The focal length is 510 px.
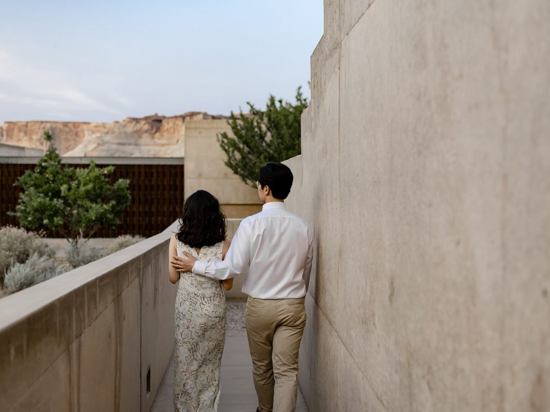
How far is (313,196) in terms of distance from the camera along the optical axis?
425 cm

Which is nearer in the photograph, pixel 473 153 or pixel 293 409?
pixel 473 153

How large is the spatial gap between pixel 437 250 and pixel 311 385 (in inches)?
127

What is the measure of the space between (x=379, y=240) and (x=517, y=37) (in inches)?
46.7

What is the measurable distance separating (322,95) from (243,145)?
1664 centimetres

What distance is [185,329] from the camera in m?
4.02

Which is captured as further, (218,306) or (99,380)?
(218,306)

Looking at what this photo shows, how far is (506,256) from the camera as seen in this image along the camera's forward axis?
1161 mm

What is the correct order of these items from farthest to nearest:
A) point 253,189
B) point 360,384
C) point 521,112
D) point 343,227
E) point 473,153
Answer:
point 253,189, point 343,227, point 360,384, point 473,153, point 521,112

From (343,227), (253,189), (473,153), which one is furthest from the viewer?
(253,189)

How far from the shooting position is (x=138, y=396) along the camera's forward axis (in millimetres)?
3927

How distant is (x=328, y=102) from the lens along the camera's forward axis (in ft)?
11.5

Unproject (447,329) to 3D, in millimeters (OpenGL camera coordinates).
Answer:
(499, -359, -1485)

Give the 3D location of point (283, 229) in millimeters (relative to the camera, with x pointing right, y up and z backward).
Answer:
(60, -170, -3666)

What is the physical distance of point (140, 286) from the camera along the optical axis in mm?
4019

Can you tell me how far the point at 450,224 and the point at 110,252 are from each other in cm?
1487

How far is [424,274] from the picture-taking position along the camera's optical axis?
1.67 metres

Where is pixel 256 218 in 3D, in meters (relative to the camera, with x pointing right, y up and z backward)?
(-0.13, -0.09, -3.64)

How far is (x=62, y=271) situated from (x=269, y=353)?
9.32 m

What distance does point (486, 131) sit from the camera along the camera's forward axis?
1.25m

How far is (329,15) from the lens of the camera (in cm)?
342

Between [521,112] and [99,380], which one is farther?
[99,380]

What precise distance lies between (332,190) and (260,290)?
93 cm
